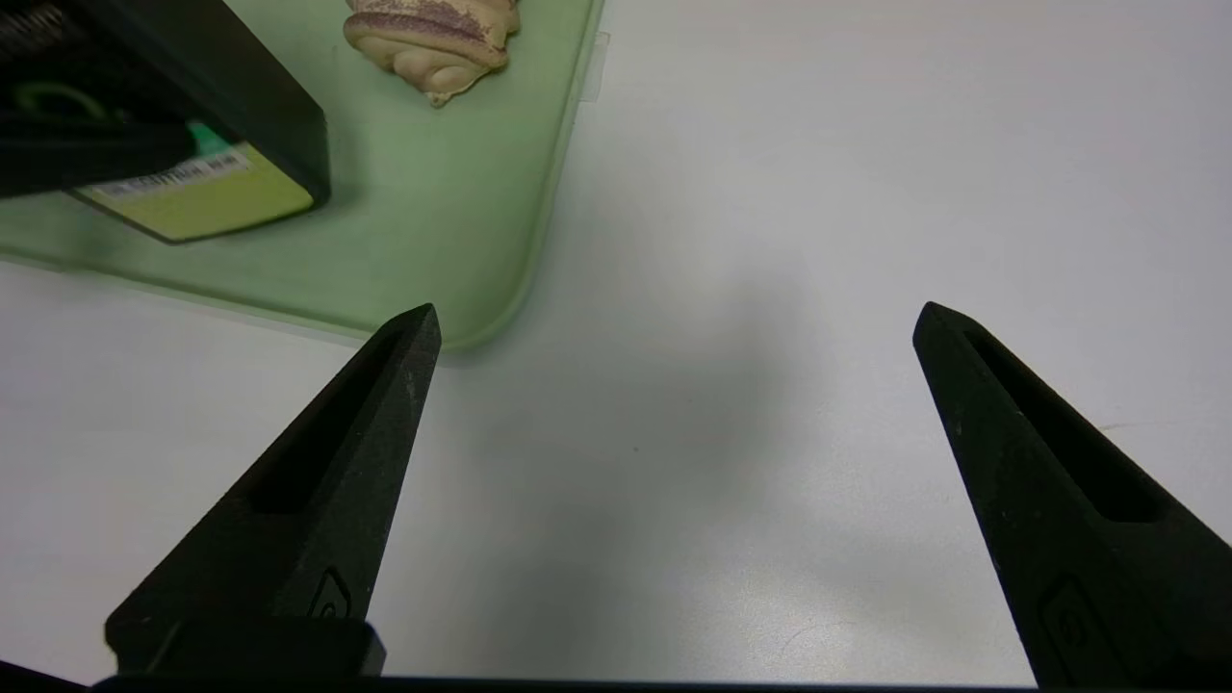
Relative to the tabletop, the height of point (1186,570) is 15.2cm.
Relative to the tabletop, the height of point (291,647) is 16.5cm.
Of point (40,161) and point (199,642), point (40,161) is lower.
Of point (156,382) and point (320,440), point (156,382) is lower.
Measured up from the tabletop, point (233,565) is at 15.8cm.
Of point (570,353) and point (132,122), point (570,353) is lower.
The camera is 22.1cm above the tabletop.
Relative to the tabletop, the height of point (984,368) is 12.6cm.
